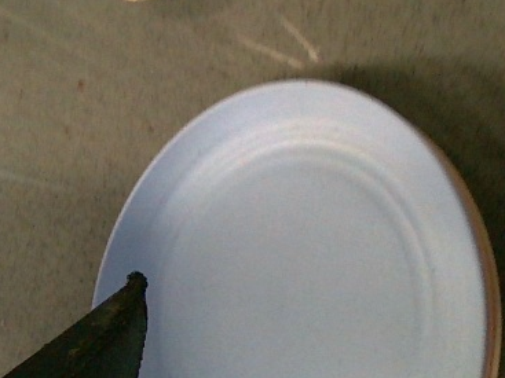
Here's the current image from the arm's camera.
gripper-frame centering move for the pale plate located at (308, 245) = left by 15 mm, then down by 97 mm
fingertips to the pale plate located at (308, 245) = 174 mm
